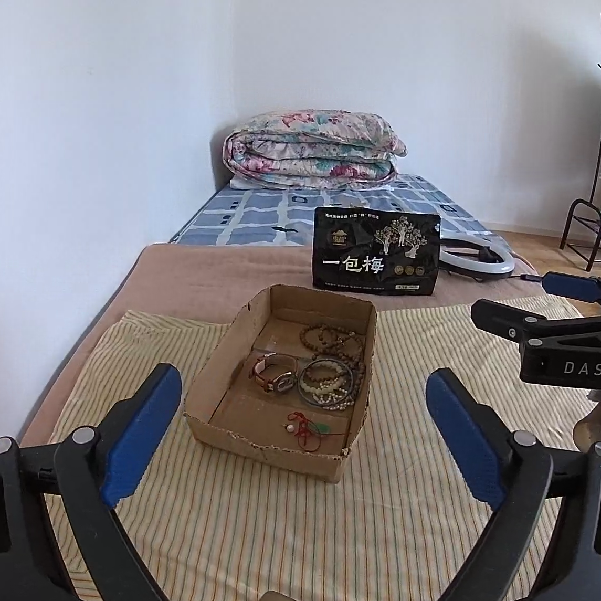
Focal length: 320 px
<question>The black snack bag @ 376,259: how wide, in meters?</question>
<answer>0.15 meters.</answer>
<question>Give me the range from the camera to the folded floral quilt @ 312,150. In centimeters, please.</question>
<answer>123 centimeters.</answer>
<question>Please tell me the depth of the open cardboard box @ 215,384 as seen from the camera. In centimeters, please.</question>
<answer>35 centimeters.</answer>
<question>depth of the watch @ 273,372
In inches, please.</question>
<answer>16 inches.</answer>
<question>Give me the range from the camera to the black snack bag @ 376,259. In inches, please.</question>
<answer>23 inches.</answer>
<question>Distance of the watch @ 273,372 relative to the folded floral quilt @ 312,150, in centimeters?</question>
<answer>104 centimeters.</answer>
